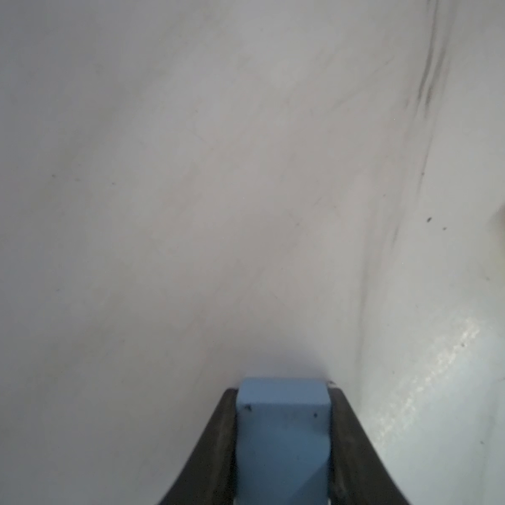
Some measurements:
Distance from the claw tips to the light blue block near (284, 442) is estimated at 0.014 metres.
